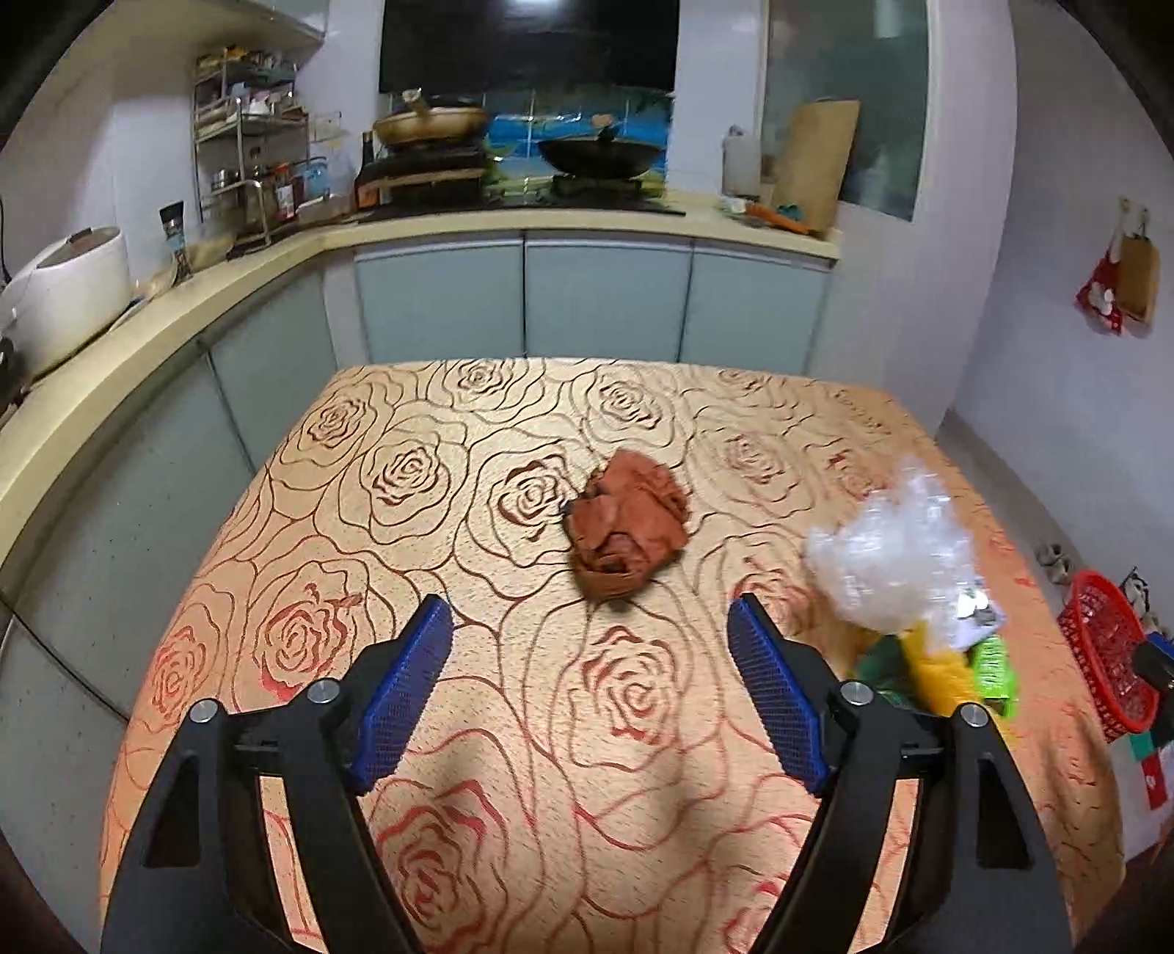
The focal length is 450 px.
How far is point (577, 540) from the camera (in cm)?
22.1
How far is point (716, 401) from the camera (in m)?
0.41
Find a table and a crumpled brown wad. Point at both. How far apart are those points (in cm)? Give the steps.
Table: pixel (412, 469), depth ≈ 31.3 cm
Crumpled brown wad: pixel (628, 531), depth ≈ 22.2 cm
Gap across the image ≈ 15.2 cm
Depth gap = 31.3 - 22.2 = 9.1 cm
Distance = √(gap across the image² + depth gap²) = √(15.2² + 9.1²) = 17.7 cm
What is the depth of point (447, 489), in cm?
29.8
